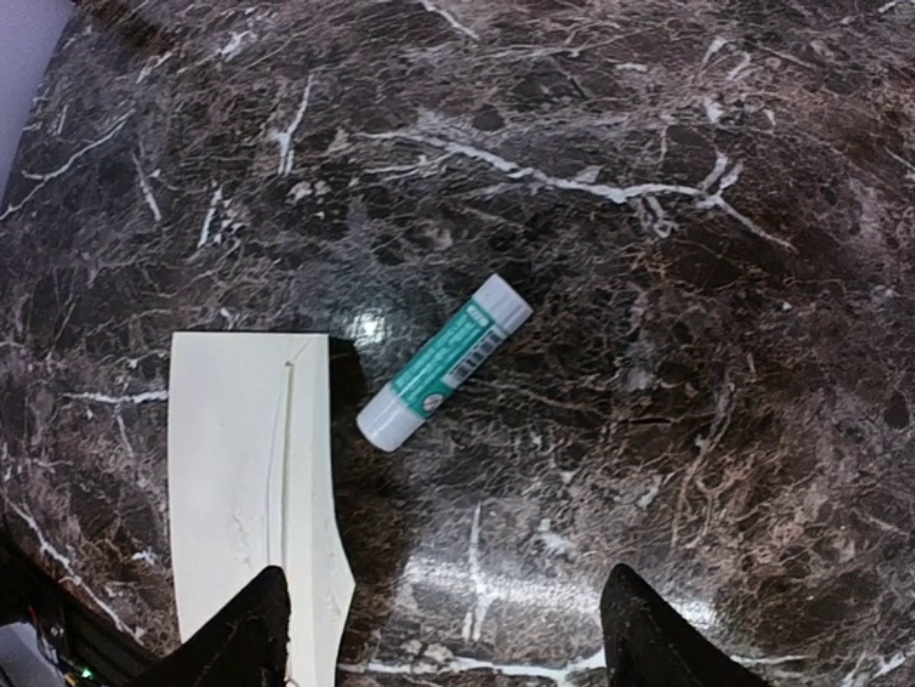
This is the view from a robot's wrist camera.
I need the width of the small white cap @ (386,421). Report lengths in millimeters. Around 22 mm, I'd say.
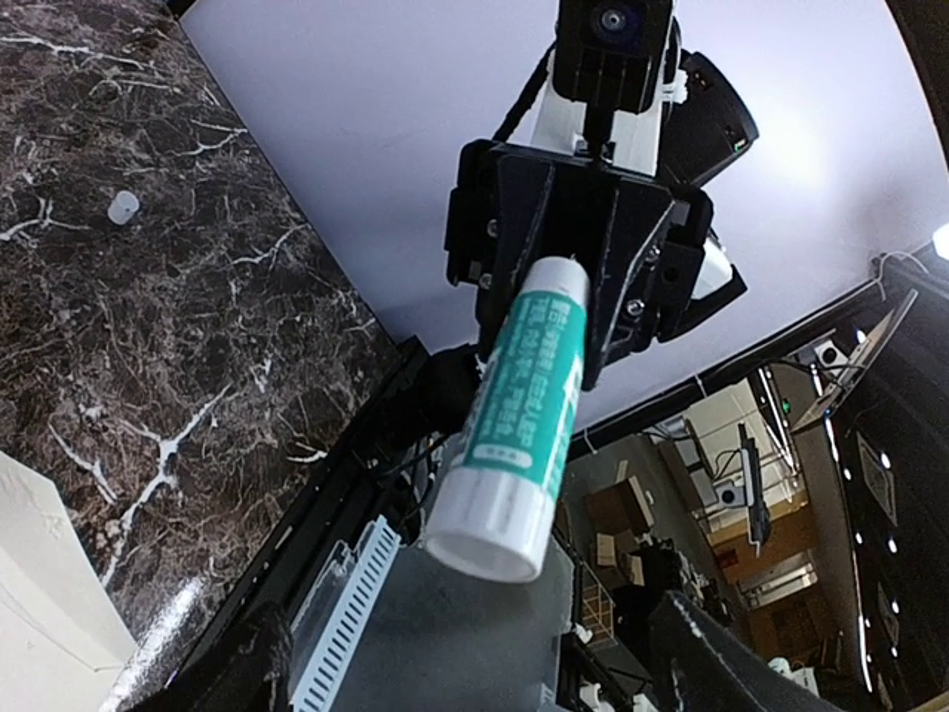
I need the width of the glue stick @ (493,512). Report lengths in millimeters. Around 21 mm, I'd say.
